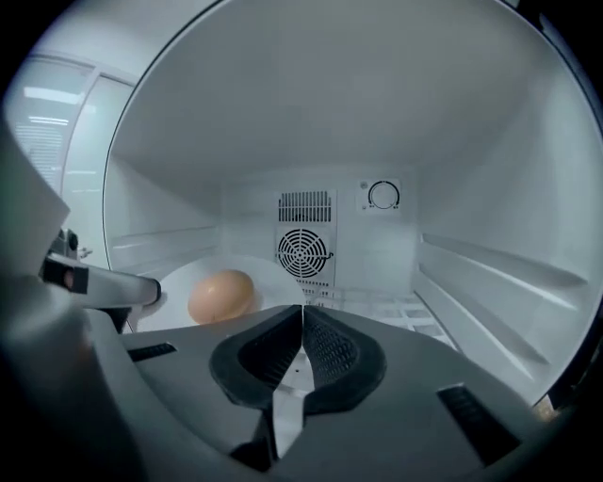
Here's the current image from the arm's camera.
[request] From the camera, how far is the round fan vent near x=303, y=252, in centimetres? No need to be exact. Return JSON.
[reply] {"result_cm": 22}
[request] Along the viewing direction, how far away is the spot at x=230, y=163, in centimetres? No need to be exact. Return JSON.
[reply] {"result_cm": 18}
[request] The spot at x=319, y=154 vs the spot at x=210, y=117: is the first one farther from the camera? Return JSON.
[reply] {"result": true}
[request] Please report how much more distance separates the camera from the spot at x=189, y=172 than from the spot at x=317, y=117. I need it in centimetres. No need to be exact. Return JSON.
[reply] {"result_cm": 8}
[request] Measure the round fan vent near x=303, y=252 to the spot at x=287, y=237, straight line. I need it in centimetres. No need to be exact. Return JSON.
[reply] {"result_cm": 4}
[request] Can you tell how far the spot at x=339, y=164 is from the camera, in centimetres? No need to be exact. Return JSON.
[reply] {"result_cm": 18}
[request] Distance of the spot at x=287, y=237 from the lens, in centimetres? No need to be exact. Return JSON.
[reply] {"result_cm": 23}
